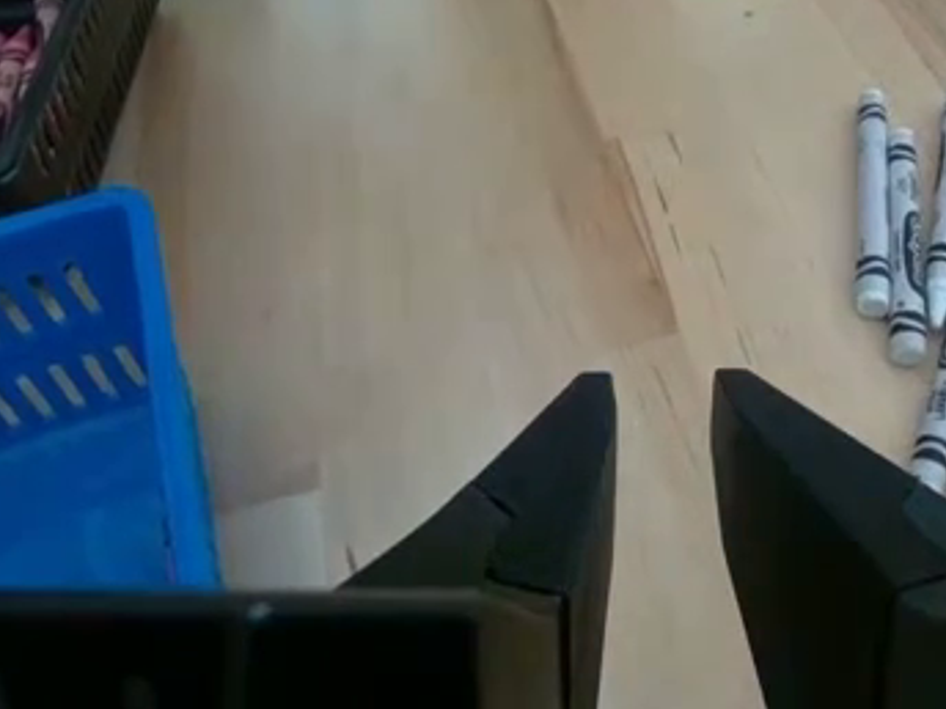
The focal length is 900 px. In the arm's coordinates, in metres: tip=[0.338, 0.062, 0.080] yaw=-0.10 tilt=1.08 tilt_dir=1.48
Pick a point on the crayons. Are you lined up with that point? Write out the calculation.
Crayons: at (919, 221)
Spot straight below the gripper: (653, 644)
Offset right in the image ≈ 0.078 m
Offset up in the image ≈ 0.110 m
Image right, in the arm's axes = (cos(yaw), sin(yaw)) = (cos(-0.10), sin(-0.10)) = (0.995, -0.100)
Image up, in the arm's axes = (-sin(yaw), cos(yaw)) = (0.100, 0.995)
Move = offset right × image right + offset up × image up = 0.078 × (0.995, -0.100) + 0.110 × (0.100, 0.995) = (0.089, 0.102) m
Goal = tip + move = (0.338, 0.062) + (0.089, 0.102) = (0.427, 0.164) m
Distance to move = √(0.089² + 0.102²) = 0.135 m
Lined up (within 0.02 m)? 0.135 ≥ 0.02, so no
